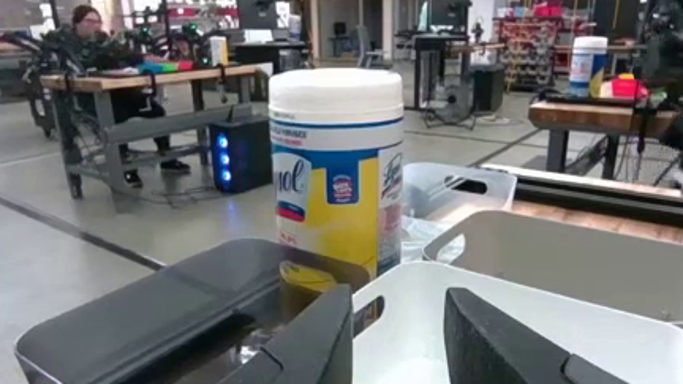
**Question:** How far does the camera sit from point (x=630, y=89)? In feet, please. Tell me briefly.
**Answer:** Close to 5.8 feet.

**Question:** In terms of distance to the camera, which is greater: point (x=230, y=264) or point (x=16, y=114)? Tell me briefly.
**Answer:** Point (x=16, y=114) is further away.

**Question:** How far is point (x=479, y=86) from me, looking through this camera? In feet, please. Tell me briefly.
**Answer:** Roughly 17.9 feet from the viewpoint.

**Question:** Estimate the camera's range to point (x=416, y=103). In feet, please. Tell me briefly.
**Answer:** Approximately 18.7 feet.

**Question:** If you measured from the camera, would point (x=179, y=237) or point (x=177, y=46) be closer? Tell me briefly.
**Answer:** Point (x=179, y=237) is closer to the camera.

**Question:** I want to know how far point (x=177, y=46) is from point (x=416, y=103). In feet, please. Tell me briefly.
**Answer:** Estimated: 9.4 feet.

